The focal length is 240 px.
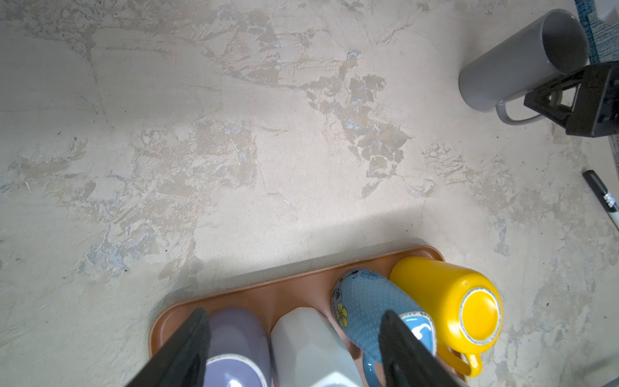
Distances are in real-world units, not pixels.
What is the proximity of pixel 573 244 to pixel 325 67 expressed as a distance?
512 mm

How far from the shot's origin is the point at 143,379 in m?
0.06

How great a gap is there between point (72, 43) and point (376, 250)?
44.1 cm

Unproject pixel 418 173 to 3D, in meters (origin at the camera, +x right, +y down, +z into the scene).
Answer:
(0.163, -0.029, 0.365)

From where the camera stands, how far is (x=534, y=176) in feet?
1.39

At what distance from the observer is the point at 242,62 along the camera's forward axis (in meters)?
0.31

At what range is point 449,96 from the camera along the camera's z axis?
0.39m

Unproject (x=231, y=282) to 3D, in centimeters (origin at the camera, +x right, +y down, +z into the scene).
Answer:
(-9.5, 9.9, 28.7)

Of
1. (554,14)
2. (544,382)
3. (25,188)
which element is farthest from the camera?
(544,382)

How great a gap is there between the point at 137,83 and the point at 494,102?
50.0cm

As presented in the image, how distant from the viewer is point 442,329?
249 mm

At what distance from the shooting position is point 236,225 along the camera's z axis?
29.3 cm

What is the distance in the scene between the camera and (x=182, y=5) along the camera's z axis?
11.66 inches

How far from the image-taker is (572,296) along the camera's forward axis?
423 millimetres

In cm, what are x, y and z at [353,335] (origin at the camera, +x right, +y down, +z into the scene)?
(4.7, 14.1, 26.0)

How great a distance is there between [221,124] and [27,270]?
24.5 cm

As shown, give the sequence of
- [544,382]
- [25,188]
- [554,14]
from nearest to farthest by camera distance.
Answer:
[25,188] → [554,14] → [544,382]

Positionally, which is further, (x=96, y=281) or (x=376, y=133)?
(x=376, y=133)

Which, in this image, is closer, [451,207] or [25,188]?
[25,188]

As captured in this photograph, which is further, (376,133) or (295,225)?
(376,133)

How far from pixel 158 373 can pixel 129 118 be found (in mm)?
297

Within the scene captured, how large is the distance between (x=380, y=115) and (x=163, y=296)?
1.171ft

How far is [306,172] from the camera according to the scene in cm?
32.1
